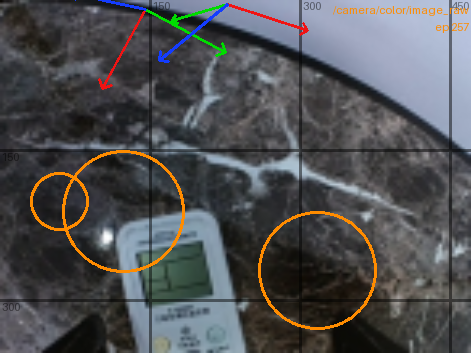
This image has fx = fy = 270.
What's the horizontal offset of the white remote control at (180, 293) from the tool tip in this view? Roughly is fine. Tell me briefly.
18 mm left, roughly.
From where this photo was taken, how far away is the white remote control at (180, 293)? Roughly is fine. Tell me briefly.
112 mm, roughly.
